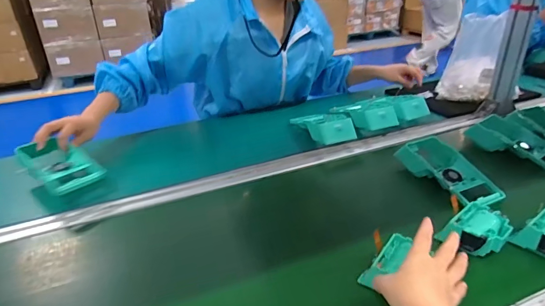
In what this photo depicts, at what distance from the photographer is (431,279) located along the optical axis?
0.362 meters

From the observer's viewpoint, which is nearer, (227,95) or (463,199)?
(463,199)

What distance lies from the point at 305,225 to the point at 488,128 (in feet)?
1.477

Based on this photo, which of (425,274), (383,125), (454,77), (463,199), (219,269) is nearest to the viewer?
(425,274)

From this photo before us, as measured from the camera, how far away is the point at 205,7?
888 millimetres

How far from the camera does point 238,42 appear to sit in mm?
907

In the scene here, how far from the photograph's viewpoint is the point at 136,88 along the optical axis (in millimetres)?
876

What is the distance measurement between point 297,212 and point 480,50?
0.644 metres

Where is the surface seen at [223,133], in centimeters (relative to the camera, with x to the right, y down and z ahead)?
(-13.2, -5.3, 100.0)

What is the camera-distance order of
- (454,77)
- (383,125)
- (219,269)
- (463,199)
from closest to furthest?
(463,199) < (383,125) < (219,269) < (454,77)

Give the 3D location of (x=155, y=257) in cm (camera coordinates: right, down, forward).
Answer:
(-31.2, 27.8, 98.2)

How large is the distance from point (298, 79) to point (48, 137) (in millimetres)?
607

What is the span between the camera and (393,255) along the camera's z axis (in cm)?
46.9

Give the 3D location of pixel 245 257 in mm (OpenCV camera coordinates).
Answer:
(-66, 255, 902)

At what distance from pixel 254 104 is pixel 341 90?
0.308 metres

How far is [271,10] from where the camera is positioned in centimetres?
90.6

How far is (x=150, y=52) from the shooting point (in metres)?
0.897

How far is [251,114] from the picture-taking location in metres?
1.048

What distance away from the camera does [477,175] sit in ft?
2.164

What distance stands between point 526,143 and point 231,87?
0.675 m

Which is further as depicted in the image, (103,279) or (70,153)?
(103,279)

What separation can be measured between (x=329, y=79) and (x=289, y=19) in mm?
235
